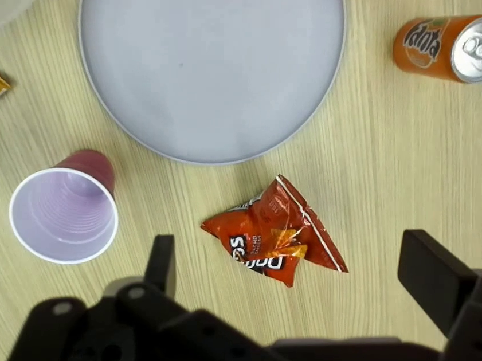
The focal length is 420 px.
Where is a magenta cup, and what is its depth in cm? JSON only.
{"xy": [65, 215], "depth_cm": 42.2}
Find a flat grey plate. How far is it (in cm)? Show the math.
Location: (212, 74)
Edges: (90, 82), (332, 82)
Size in the image = 332 − 90 = 242 px
Physical size ≈ 25.3 cm
Depth = focal length × physical size ÷ size in the image = 420 × 25.3 ÷ 242 = 43.9 cm
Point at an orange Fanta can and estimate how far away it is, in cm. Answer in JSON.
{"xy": [434, 48], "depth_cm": 37.6}
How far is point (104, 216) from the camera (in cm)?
41.2
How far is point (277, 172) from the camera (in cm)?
48.8
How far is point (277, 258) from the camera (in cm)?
46.4
